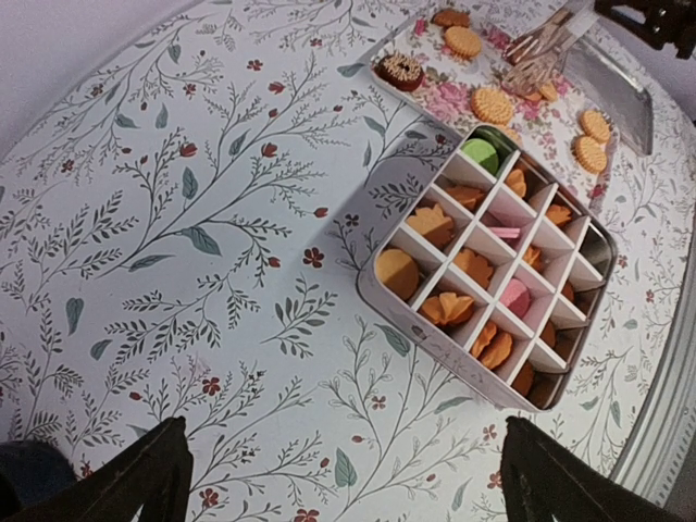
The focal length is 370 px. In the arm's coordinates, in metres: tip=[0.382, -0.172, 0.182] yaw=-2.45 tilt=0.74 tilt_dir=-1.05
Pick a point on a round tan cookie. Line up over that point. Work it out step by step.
Round tan cookie: at (492, 106)
Where the gripper would land: (309, 392)
Error right in the picture ~ 0.182 m
Error up in the picture ~ 0.273 m
Picture right, in the arm's axes = (cos(yaw), sin(yaw)) = (cos(-2.45), sin(-2.45)) = (-0.770, -0.638)
Picture up, in the arm's axes = (-sin(yaw), cos(yaw)) = (0.638, -0.770)
Move = error right * picture right + error up * picture up = 0.182 * (-0.770, -0.638) + 0.273 * (0.638, -0.770) = (0.034, -0.326) m
New position = tip + move = (0.382, -0.172) + (0.034, -0.326) = (0.416, -0.498) m
Distance to move = sqrt(0.034**2 + (-0.326)**2) = 0.328 m
Already lined up (within 0.02 m)? 0.328 >= 0.02, so no
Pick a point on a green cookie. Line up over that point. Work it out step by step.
Green cookie: at (476, 149)
Where the gripper would land: (309, 392)
Error right in the picture ~ 0.142 m
Error up in the picture ~ 0.201 m
Picture right, in the arm's axes = (cos(yaw), sin(yaw)) = (cos(-2.45), sin(-2.45)) = (-0.770, -0.638)
Picture up, in the arm's axes = (-sin(yaw), cos(yaw)) = (0.638, -0.770)
Move = error right * picture right + error up * picture up = 0.142 * (-0.770, -0.638) + 0.201 * (0.638, -0.770) = (0.019, -0.245) m
New position = tip + move = (0.382, -0.172) + (0.019, -0.245) = (0.401, -0.417) m
Distance to move = sqrt(0.019**2 + (-0.245)**2) = 0.246 m
Already lined up (within 0.02 m)? 0.246 >= 0.02, so no
